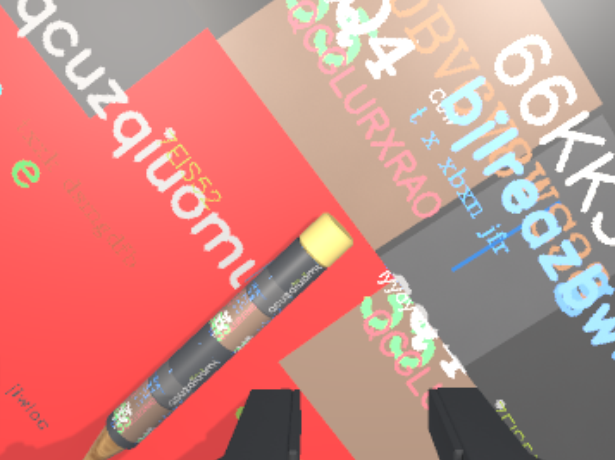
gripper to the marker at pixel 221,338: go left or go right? left
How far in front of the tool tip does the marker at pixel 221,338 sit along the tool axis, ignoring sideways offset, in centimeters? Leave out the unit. 7
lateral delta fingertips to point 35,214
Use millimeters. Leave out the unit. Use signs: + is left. 114
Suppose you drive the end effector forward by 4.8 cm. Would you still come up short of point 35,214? yes
